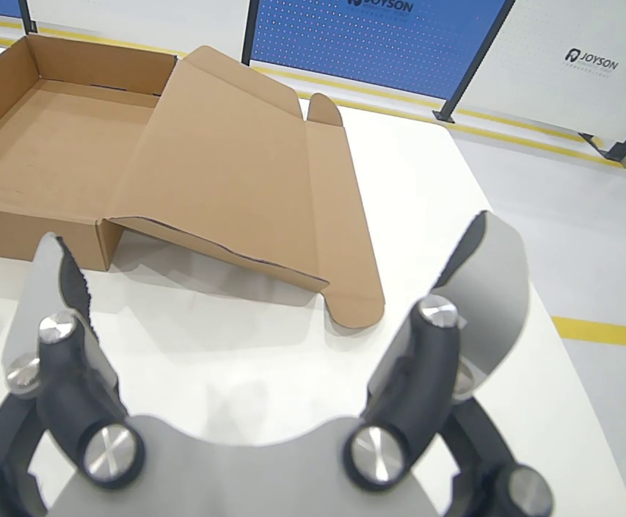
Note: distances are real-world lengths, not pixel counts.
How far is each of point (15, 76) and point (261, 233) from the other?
403 mm

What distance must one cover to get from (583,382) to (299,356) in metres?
1.49

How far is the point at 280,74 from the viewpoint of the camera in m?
2.27

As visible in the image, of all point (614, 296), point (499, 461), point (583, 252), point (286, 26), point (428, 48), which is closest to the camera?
point (499, 461)

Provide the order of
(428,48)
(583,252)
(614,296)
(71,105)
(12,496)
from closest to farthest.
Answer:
1. (12,496)
2. (71,105)
3. (614,296)
4. (583,252)
5. (428,48)

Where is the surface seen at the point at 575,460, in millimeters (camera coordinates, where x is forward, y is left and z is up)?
(327, -214, -164)

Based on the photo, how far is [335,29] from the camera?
82.00 inches

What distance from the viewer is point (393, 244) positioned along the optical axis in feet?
1.38

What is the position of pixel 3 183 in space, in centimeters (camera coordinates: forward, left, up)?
(30.8, 32.3, 7.5)

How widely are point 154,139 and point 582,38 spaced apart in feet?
9.44

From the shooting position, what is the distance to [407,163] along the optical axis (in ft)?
1.75

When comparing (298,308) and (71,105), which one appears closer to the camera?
(298,308)

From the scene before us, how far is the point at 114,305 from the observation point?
279 millimetres

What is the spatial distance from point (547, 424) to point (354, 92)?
2418 millimetres

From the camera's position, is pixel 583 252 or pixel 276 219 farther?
pixel 583 252

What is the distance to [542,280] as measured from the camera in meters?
1.69

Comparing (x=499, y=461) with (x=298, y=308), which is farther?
(x=298, y=308)

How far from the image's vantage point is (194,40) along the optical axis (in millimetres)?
2059

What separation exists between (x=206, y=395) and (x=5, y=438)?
20.9cm

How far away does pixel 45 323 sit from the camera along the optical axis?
7.5cm

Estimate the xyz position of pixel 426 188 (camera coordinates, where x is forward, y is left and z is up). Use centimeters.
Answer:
(50.6, -15.5, 9.7)

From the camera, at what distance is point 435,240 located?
44.5 cm

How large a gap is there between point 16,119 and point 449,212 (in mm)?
572
